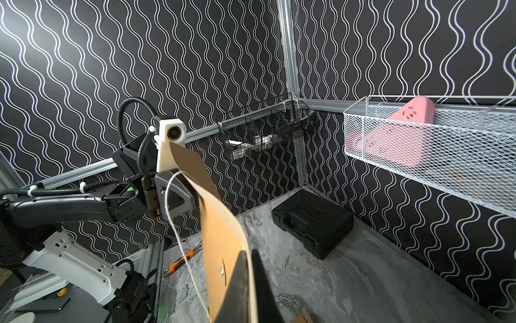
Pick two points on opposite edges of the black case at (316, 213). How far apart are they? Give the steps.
Real size ≈ 18.4 cm
Edge pixels: (297, 238), (327, 200)
Apparent size = √((327 − 297)² + (238 − 200)²) = 48 px
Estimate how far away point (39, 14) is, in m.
0.477
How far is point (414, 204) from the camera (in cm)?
49.7
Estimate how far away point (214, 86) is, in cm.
69.9
